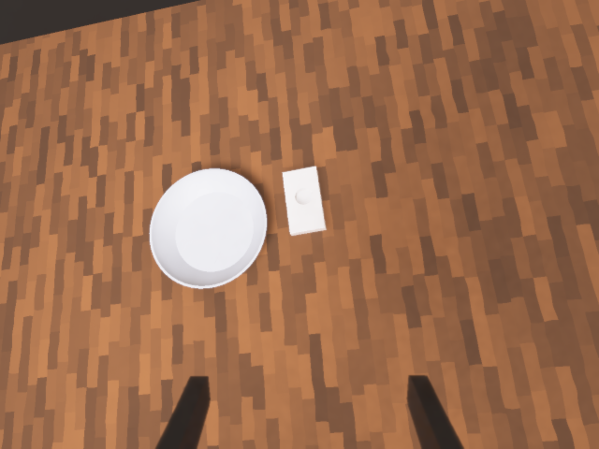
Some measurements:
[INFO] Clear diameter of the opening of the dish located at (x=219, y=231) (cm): 11.3
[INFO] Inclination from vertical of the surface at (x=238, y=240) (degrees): 90
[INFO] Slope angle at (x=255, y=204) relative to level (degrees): 48
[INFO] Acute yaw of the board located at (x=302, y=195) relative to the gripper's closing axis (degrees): 83
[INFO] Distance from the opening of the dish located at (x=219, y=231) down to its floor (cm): 1.8
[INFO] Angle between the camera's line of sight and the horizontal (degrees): 72
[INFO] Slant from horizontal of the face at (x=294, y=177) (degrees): 0
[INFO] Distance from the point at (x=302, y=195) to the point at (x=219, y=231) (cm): 8.9
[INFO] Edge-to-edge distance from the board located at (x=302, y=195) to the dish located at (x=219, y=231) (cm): 2.2
